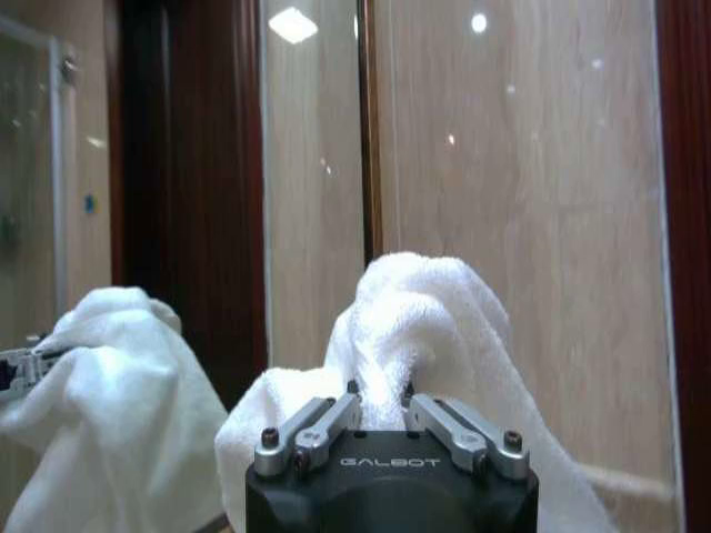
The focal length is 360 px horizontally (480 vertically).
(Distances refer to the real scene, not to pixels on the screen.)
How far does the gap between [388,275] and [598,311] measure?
0.451m

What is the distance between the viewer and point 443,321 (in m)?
0.203

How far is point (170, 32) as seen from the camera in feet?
4.666

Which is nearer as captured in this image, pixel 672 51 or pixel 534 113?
pixel 672 51

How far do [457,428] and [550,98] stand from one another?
55.6cm

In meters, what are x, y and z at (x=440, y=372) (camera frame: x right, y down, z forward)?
(0.045, 0.044, 0.204)

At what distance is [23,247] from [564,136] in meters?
2.482

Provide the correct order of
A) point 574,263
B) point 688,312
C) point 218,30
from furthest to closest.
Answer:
1. point 218,30
2. point 574,263
3. point 688,312

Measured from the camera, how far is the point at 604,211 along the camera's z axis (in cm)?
52.1

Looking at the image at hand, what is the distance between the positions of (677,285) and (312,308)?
625mm

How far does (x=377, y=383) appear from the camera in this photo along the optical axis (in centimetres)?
18.1

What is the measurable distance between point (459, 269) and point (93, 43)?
190.5 cm

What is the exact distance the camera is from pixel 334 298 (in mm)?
787

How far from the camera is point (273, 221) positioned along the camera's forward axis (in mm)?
885

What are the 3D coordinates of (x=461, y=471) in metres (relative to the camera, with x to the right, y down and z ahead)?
(0.035, 0.052, 0.124)

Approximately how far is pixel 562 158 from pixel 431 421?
20.45 inches

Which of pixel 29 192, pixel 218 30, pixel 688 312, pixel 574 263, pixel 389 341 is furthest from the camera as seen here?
pixel 29 192

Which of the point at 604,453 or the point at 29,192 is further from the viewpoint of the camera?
the point at 29,192

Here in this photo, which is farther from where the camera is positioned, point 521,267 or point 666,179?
point 521,267

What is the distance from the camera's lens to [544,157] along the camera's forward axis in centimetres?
56.7

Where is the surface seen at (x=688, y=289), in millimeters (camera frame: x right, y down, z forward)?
(408, 19, 449)

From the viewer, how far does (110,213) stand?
127.8 cm

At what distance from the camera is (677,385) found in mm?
455
